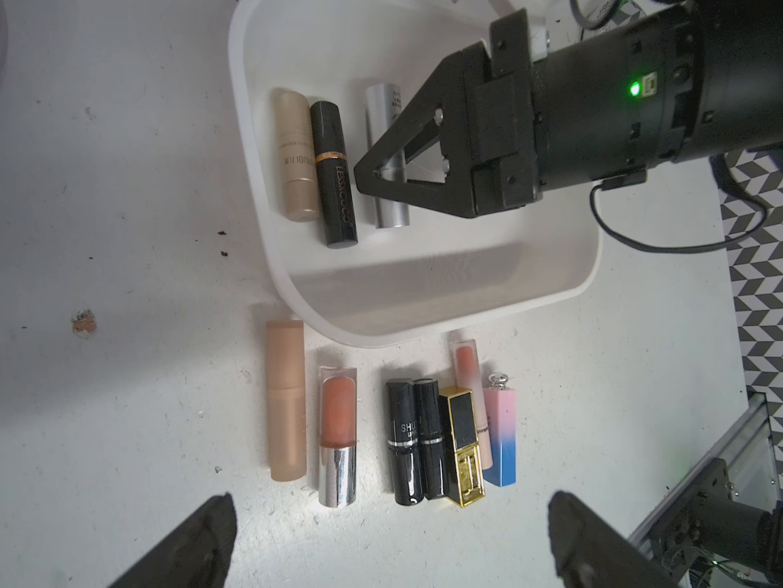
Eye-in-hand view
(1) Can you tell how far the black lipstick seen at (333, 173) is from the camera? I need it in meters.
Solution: 0.207 meters
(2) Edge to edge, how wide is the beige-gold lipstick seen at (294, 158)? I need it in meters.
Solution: 0.023 meters
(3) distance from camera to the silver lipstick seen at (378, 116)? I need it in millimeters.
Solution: 220 millimeters
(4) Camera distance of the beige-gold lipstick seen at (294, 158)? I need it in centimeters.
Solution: 20.4 centimeters
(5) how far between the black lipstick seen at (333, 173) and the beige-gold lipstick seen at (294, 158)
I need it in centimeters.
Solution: 2.5 centimeters
